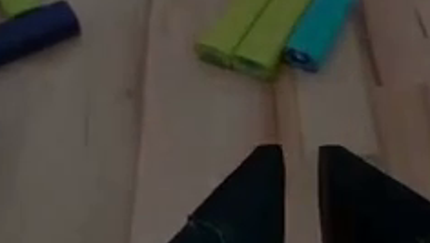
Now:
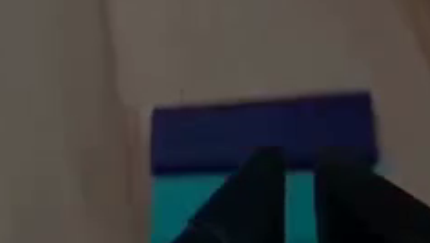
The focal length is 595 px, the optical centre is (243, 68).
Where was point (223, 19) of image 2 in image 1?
out of view
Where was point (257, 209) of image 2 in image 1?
on the gripper
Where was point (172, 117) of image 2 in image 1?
out of view
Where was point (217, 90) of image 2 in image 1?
out of view
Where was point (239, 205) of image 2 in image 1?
on the gripper
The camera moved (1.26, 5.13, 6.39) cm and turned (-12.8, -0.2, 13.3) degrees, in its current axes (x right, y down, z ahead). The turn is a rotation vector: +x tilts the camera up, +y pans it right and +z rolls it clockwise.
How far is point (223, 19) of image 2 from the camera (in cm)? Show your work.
Same point in image 1: out of view, so can't triangulate
Estimated depth ≈ 23.9 cm
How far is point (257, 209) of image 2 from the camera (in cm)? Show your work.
Same point in image 1: it moves with the camera, so can't triangulate
Estimated depth ≈ 7.7 cm
